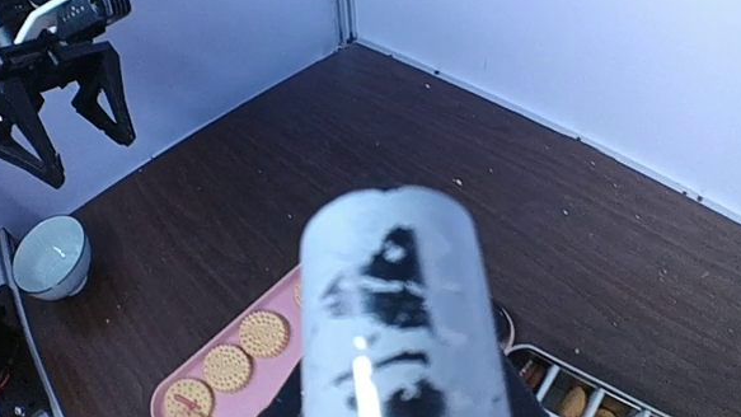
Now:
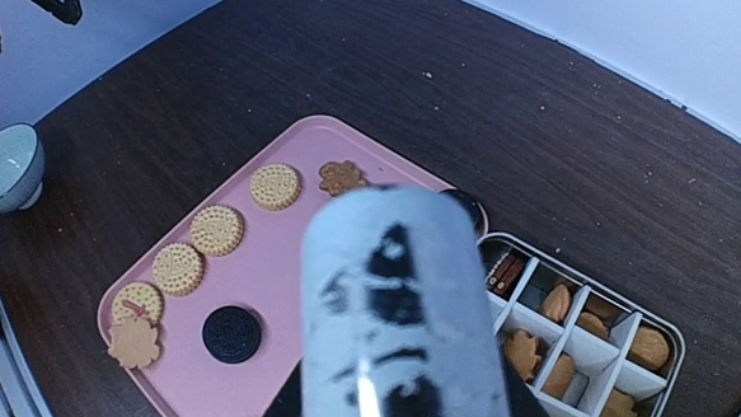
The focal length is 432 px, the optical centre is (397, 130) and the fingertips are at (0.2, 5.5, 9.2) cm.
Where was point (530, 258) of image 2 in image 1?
[551, 365]
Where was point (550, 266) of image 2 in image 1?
[570, 372]
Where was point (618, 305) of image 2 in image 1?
[629, 404]
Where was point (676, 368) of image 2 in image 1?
out of view
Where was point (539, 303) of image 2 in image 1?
[559, 401]
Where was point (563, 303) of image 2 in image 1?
[580, 403]
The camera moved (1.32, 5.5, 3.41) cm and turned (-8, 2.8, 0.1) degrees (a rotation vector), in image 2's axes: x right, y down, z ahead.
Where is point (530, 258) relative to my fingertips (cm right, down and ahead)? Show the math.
In image 1: (551, 365)
Lens distortion: too large to triangulate
Depth ≈ 30.3 cm
Right of the camera ≈ 9.9 cm
Down from the camera ≈ 9.6 cm
Offset = (right, down, depth) - fingertips = (9.9, 9.6, 30.3) - (0.2, 5.5, 9.2) = (9.7, 4.1, 21.1) cm
Would the fingertips close on that exact spot? no
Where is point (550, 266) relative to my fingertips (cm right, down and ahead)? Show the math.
In image 1: (570, 372)
Lens distortion: too large to triangulate
Depth ≈ 29.5 cm
Right of the camera ≈ 11.3 cm
Down from the camera ≈ 10.0 cm
Offset = (right, down, depth) - fingertips = (11.3, 10.0, 29.5) - (0.2, 5.5, 9.2) = (11.1, 4.5, 20.3) cm
Would the fingertips close on that exact spot? no
